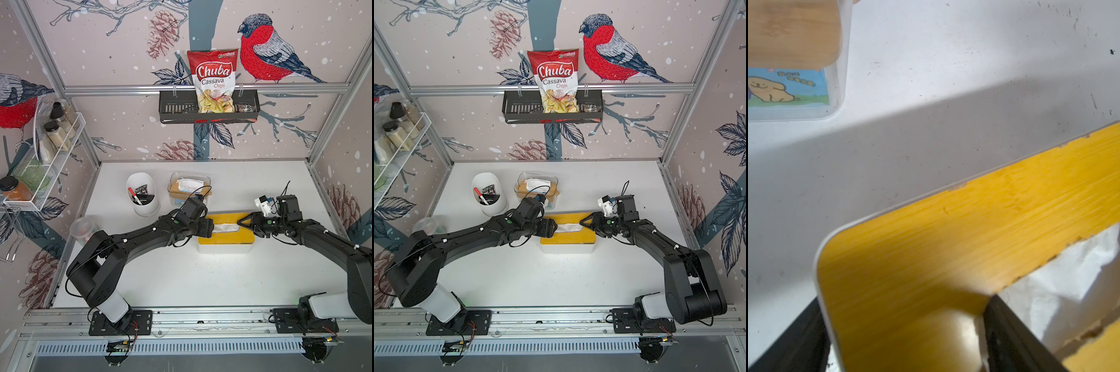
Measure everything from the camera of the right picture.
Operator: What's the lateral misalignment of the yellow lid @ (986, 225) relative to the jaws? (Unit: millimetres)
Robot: I'd say 32 mm right.
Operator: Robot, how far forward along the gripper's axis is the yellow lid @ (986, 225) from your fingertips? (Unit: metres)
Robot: That'd be 0.01 m.
